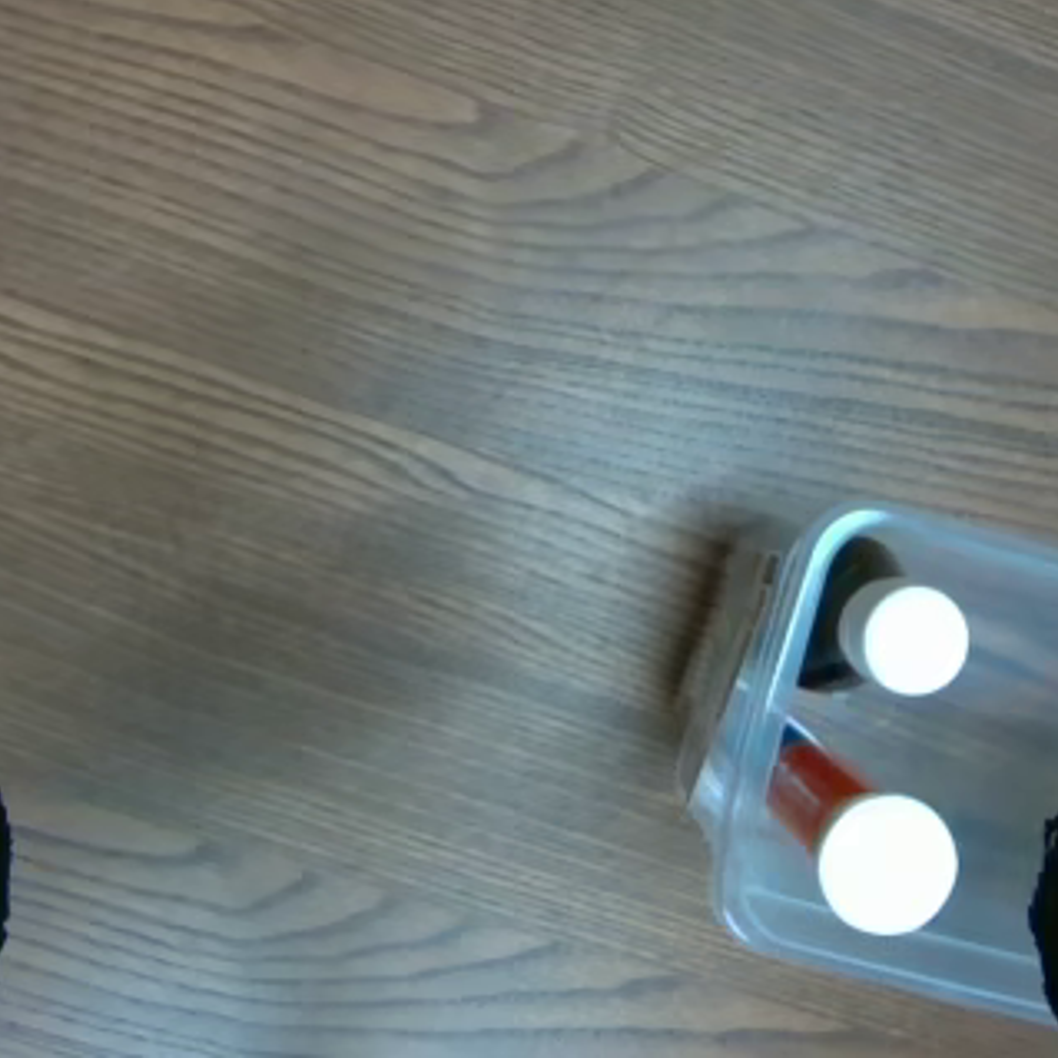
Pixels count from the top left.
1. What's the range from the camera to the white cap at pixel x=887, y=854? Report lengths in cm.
It's roughly 26.2 centimetres from the lens.
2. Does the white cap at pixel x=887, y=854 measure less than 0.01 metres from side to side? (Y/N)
N
